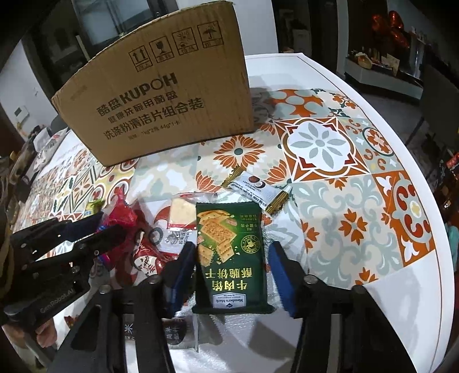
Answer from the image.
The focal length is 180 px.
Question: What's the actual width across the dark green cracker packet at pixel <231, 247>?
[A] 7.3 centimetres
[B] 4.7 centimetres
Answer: [B] 4.7 centimetres

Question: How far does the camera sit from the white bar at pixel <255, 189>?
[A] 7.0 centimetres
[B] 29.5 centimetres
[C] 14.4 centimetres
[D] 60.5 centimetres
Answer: [C] 14.4 centimetres

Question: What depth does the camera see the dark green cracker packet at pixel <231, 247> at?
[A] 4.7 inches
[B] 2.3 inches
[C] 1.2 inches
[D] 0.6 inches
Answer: [A] 4.7 inches

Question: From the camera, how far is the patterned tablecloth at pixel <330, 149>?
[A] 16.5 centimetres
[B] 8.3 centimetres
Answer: [A] 16.5 centimetres

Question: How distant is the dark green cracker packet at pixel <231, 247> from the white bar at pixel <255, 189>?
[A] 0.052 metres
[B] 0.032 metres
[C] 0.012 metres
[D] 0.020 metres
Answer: [A] 0.052 metres

